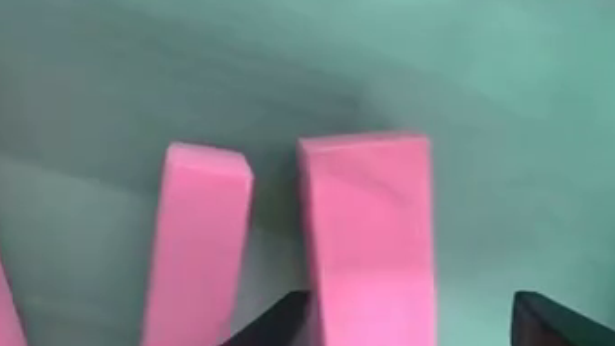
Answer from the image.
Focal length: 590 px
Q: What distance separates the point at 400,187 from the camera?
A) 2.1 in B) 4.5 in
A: B)
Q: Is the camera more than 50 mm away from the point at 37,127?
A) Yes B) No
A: A)
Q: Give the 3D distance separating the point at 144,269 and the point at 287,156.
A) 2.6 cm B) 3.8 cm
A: B)
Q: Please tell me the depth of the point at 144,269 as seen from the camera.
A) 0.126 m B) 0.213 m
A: A)
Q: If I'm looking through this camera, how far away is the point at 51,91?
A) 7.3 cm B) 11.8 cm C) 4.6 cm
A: B)
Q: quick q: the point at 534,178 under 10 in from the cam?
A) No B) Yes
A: B)
